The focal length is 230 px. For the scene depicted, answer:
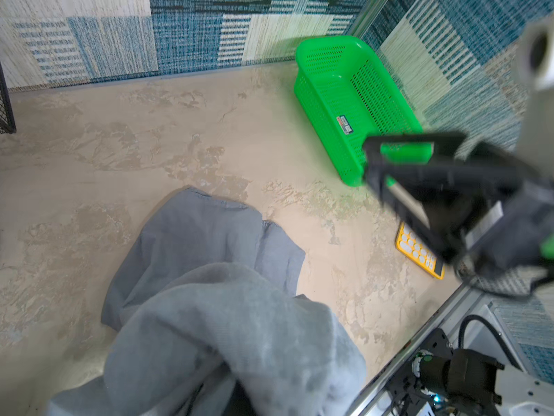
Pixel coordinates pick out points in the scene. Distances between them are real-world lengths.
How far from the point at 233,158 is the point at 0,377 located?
44.7 cm

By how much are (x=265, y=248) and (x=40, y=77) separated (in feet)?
1.650

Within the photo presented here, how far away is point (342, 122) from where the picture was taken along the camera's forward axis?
0.643 meters

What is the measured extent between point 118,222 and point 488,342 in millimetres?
867

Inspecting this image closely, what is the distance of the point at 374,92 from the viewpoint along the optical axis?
655 millimetres

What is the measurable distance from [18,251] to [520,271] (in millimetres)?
557

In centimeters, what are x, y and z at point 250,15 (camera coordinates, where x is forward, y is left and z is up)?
(50.3, 6.0, 40.0)

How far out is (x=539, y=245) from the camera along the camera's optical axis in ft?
0.456

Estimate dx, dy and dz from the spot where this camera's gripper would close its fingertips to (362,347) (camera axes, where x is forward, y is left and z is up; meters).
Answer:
(0.383, -0.174, -0.212)

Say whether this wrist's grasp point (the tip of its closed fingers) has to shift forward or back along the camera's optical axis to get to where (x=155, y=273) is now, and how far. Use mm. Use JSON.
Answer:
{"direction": "forward", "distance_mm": 283}

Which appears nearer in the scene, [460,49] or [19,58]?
[19,58]

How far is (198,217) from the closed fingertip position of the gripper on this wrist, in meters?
0.371

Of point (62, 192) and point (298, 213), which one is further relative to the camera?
point (298, 213)

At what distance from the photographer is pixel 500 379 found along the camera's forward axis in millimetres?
365

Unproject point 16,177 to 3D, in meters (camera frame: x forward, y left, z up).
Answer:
(0.352, 0.413, 0.045)

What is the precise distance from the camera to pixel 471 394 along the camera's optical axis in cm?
37.7

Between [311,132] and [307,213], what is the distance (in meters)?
0.211

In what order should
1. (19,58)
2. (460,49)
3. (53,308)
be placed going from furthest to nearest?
(460,49) → (19,58) → (53,308)

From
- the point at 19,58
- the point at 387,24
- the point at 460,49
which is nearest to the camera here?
the point at 19,58

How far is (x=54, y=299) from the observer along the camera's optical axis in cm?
32.9

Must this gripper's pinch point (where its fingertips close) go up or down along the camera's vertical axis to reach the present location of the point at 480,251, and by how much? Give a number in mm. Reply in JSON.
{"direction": "up", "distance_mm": 23}

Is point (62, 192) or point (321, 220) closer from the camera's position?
point (62, 192)

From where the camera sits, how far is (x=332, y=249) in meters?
0.520

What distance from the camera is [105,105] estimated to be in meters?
0.433

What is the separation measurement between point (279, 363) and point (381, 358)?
52.3 cm

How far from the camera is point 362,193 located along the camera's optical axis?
1.973ft

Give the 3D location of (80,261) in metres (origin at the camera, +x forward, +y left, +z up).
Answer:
(0.352, 0.304, -0.078)
